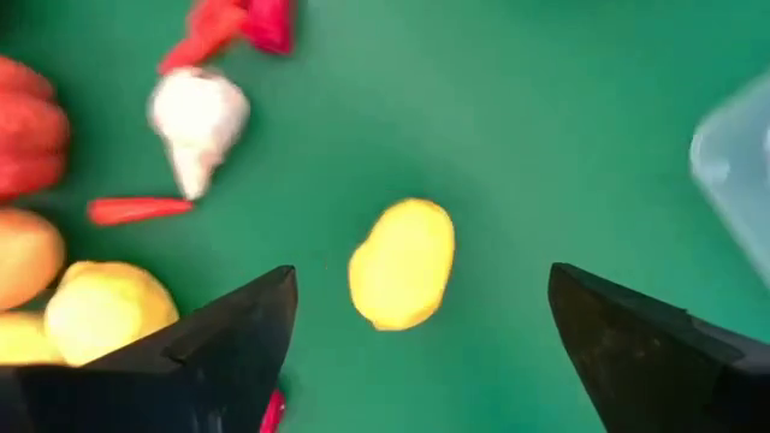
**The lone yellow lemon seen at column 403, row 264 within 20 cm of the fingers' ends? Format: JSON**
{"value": true}

